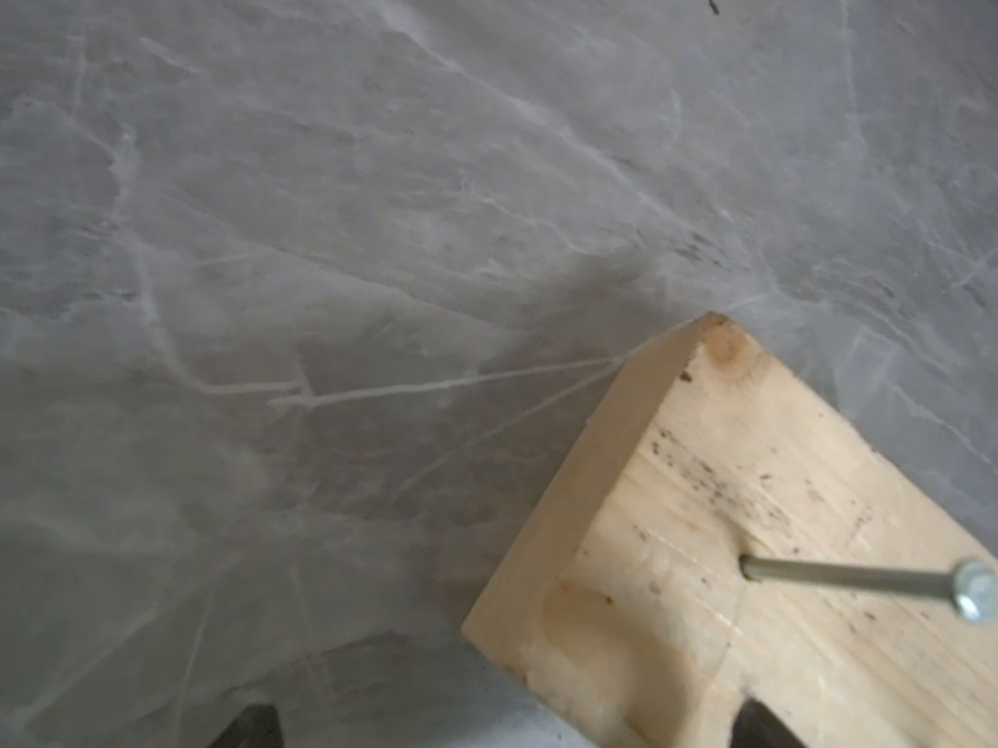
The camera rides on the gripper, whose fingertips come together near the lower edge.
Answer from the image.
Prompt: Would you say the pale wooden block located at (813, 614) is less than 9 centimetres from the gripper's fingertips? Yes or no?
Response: yes

